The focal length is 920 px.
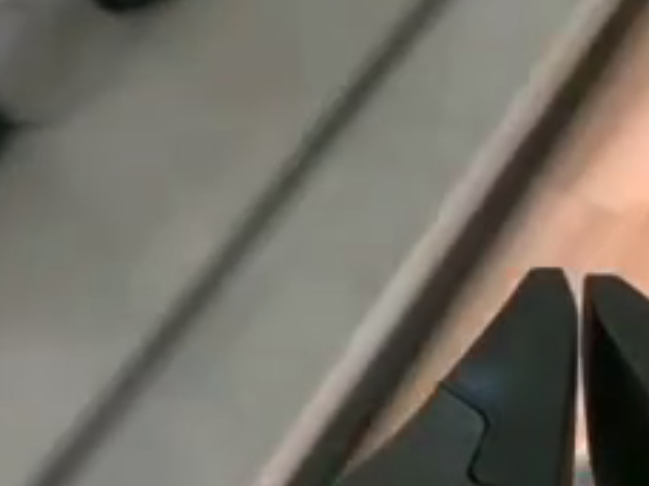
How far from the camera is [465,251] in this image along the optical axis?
49.0cm

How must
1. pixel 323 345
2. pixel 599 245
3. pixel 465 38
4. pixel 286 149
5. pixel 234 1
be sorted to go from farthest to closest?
pixel 234 1
pixel 286 149
pixel 465 38
pixel 323 345
pixel 599 245

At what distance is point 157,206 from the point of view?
2.100 m

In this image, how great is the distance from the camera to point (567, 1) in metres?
1.733

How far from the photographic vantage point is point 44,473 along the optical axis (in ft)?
6.140

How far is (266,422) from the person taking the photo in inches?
64.53

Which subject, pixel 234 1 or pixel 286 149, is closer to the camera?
pixel 286 149

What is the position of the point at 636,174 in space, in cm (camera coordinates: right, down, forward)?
(16.4, -3.5, 46.6)

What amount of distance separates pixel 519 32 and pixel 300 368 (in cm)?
76.2

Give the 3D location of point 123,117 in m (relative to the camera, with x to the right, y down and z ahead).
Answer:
(-0.474, -0.310, 2.345)

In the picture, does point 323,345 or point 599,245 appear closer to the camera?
point 599,245

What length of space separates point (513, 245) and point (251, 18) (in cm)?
189.5

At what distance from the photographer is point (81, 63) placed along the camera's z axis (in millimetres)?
2586

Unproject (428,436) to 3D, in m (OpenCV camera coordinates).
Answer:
(0.008, 0.014, 0.068)

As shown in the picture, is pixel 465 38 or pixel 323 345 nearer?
pixel 323 345

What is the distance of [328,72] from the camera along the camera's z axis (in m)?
2.022

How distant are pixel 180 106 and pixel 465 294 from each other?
1839mm

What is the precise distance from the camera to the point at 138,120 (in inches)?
90.96

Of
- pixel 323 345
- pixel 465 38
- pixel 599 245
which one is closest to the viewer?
pixel 599 245

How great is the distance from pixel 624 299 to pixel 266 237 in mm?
1774

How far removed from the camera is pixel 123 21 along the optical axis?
259.3cm

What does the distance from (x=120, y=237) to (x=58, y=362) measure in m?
0.287

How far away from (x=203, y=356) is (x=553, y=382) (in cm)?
175.0
